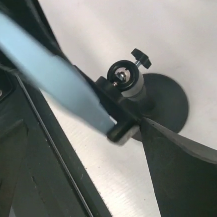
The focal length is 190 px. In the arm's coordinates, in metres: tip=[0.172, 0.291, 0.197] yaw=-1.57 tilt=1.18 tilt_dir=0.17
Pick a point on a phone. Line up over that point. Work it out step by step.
Phone: at (46, 75)
Going straight down, the gripper lands at: (130, 138)
Offset right in the picture ≈ 0.014 m (measured parallel to the ground, though from here the point appears left of the landing spot)
Offset up in the picture ≈ 0.010 m
Picture right, in the arm's axes = (cos(yaw), sin(yaw)) = (cos(-1.57), sin(-1.57)) = (0.001, -1.000)
Picture up, in the arm's axes = (-sin(yaw), cos(yaw)) = (1.000, 0.001)
Move = offset right × picture right + offset up × picture up = 0.014 × (0.001, -1.000) + 0.010 × (1.000, 0.001) = (0.010, -0.014) m
New position = tip + move = (0.172, 0.291) + (0.010, -0.014) = (0.182, 0.277) m
Distance to move = √(0.010² + (-0.014)²) = 0.017 m
Lined up already (within 0.02 m)? 0.017 < 0.02, so yes
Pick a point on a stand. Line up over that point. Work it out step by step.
Stand: at (124, 77)
Going straight down, the gripper lands at: (130, 138)
Offset right in the picture ≈ 0.030 m (measured parallel to the ground, though from here the point appears left of the landing spot)
Offset up in the picture ≈ 0.039 m
Picture right, in the arm's axes = (cos(yaw), sin(yaw)) = (cos(-1.57), sin(-1.57)) = (0.001, -1.000)
Picture up, in the arm's axes = (-sin(yaw), cos(yaw)) = (1.000, 0.001)
Move = offset right × picture right + offset up × picture up = 0.030 × (0.001, -1.000) + 0.039 × (1.000, 0.001) = (0.039, -0.030) m
New position = tip + move = (0.172, 0.291) + (0.039, -0.030) = (0.211, 0.261) m
Distance to move = √(0.039² + (-0.030)²) = 0.049 m
Lined up already (within 0.02 m)? 0.049 ≥ 0.02, so no
